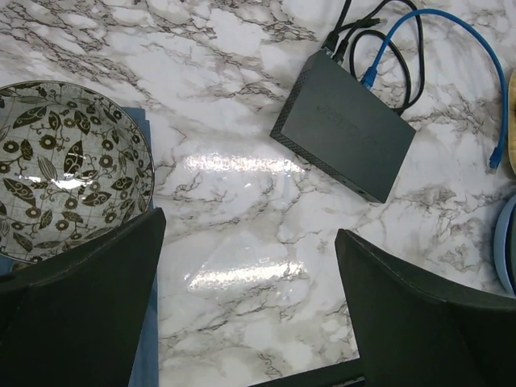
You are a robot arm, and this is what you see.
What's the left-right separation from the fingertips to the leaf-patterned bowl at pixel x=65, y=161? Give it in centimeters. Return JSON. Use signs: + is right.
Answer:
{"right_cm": -14.0}
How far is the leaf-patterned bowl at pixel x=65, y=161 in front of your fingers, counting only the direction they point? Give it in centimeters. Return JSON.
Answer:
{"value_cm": 9.0}
